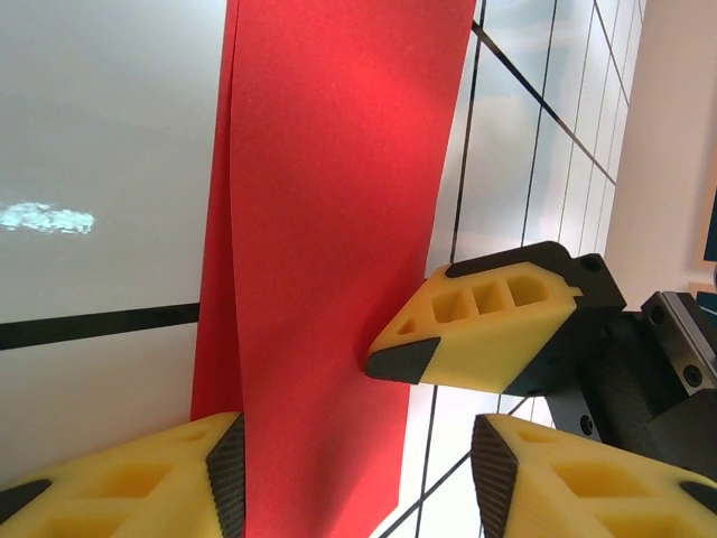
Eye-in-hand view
How far to the left or right of where the gripper is pointing is the folded red paper @ (337,224) (mm)?
left by 7 millimeters
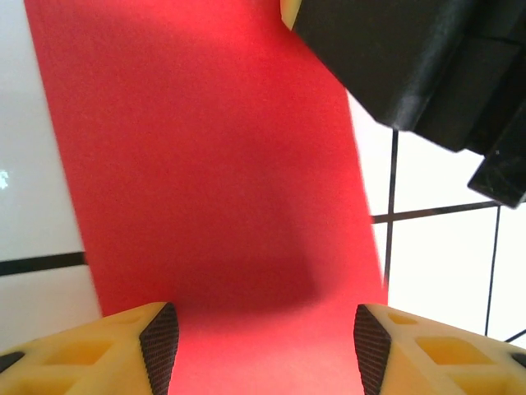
How far to the left or right of where the gripper is pointing is the strip @ (213,164) (mm)?
left by 17 millimeters
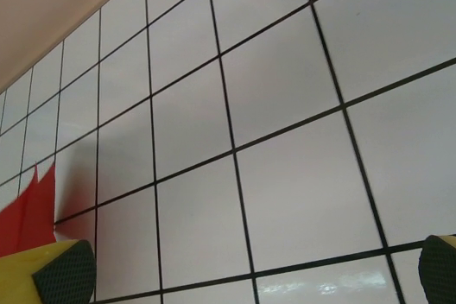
How far to the left or right of where the gripper is pointing is the red paper @ (8,222)?
1) left by 221 millimeters 2) right by 221 millimeters
1
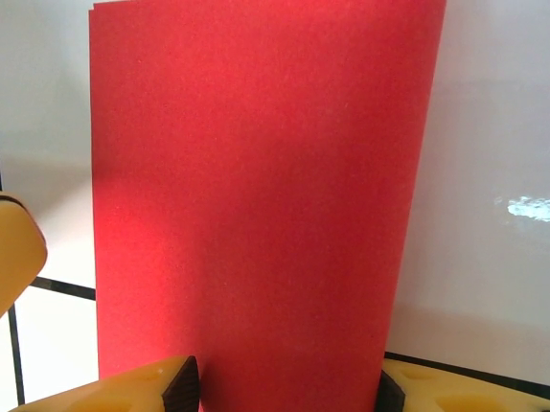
How far to the left or right of where the gripper is pointing is the sheet @ (255,192) (mm)?
left by 6 millimeters
